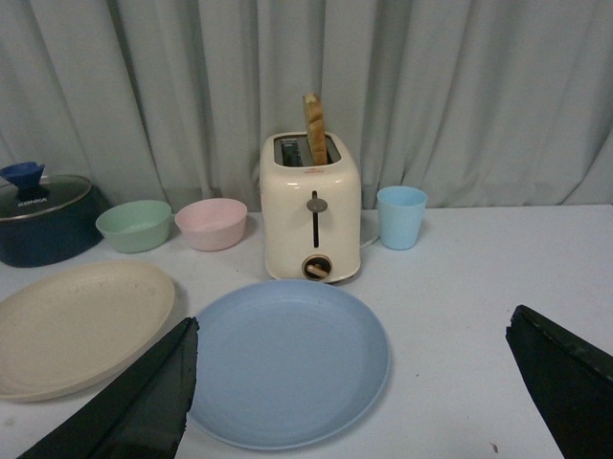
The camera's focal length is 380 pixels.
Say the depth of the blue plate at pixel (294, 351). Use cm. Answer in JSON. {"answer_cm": 42.4}
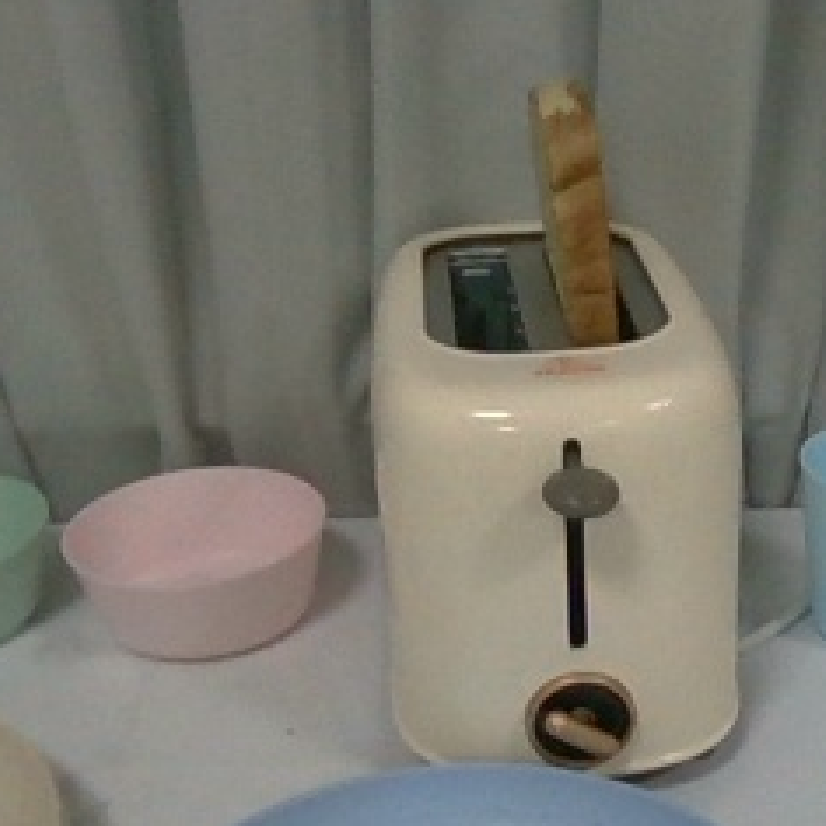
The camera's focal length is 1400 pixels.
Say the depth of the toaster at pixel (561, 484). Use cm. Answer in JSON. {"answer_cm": 44.9}
